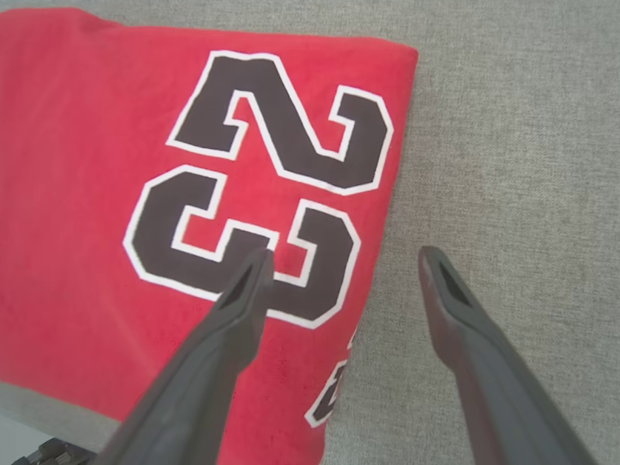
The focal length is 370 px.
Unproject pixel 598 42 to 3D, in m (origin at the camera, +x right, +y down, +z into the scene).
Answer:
(0.122, -0.081, 0.139)

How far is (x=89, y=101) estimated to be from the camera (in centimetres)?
17.3

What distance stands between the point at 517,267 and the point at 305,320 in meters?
0.087

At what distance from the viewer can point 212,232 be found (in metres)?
0.143

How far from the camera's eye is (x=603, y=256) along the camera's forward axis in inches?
4.99

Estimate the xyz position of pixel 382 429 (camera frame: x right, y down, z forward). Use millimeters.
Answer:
(30, 83, 146)

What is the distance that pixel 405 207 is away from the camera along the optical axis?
0.153 meters

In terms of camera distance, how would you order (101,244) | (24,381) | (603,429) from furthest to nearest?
1. (24,381)
2. (101,244)
3. (603,429)

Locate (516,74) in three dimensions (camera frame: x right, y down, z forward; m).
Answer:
(0.088, -0.068, 0.146)

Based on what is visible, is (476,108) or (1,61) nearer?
(476,108)

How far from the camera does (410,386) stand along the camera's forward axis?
0.476 feet

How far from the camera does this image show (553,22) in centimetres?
14.6

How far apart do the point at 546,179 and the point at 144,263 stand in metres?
0.165

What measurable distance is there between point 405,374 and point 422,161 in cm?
9.1

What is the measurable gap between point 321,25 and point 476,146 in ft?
0.312

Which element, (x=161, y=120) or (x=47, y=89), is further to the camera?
(x=47, y=89)

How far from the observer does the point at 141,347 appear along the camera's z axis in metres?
0.150

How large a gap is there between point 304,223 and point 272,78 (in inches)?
2.39

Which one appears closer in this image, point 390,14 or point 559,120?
point 559,120

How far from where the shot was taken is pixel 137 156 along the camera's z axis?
0.160 m

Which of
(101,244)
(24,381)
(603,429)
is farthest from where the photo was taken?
(24,381)

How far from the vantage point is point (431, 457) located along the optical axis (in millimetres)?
139

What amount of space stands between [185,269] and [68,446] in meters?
0.131
